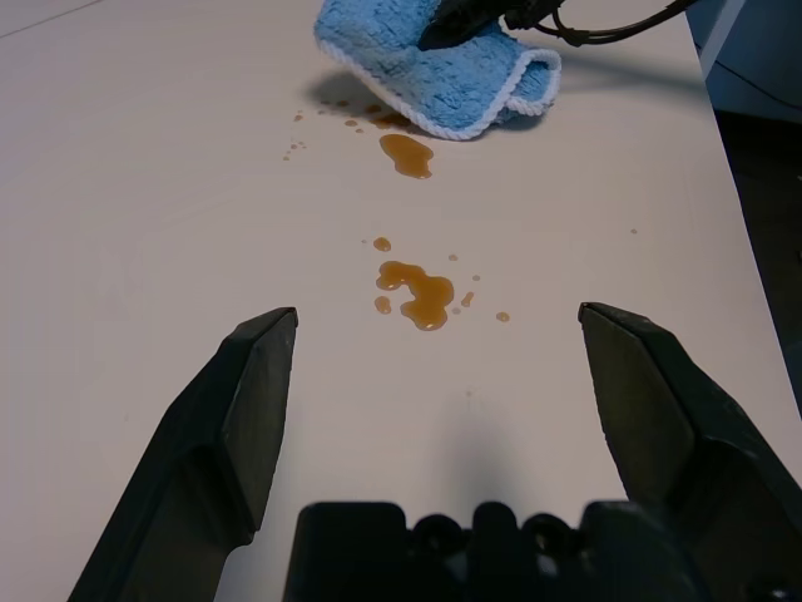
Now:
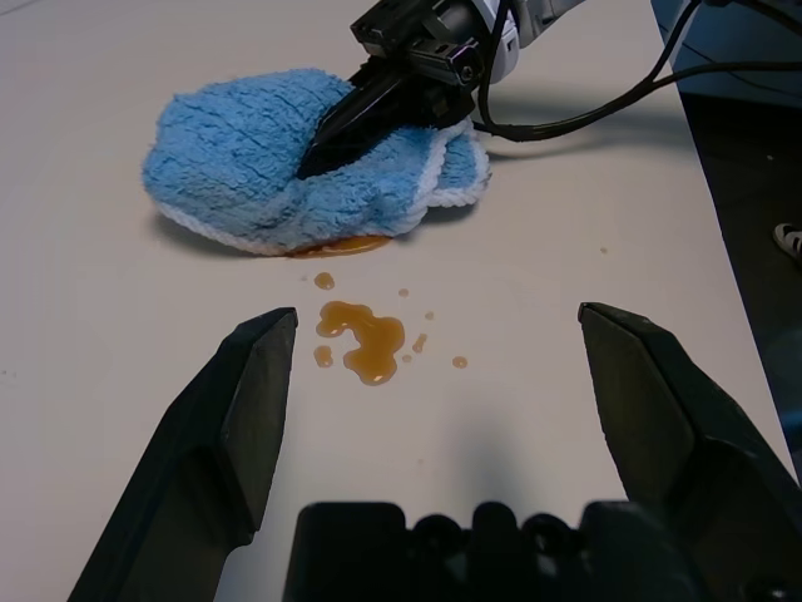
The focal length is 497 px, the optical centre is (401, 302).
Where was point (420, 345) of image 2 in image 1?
[468, 301]
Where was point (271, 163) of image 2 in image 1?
moved
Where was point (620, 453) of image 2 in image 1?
on the gripper
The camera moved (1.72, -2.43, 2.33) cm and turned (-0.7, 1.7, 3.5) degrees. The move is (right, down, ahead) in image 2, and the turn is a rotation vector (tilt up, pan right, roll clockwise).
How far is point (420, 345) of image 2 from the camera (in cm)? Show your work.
In image 1: (468, 301)
Lens distortion: small
With the camera's turn undone = (468, 301) rotated by (0.7, -1.7, -3.5) degrees = (453, 291)
Parallax in y = 291 - 345 = -54 px
Pixels from centre = 291 - 302 = -11 px
Depth = (focal length · move down - pixels from centre · move ahead) / parallax = (497 · (-2.43) - (-11) · 2.33) / (-54) = (-1207.71 - (-25.63)) / (-54) = -1182.08 / (-54) = 21.9 cm
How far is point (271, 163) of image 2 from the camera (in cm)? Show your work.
In image 1: it moved, so can't triangulate
Depth ≈ 23.8 cm
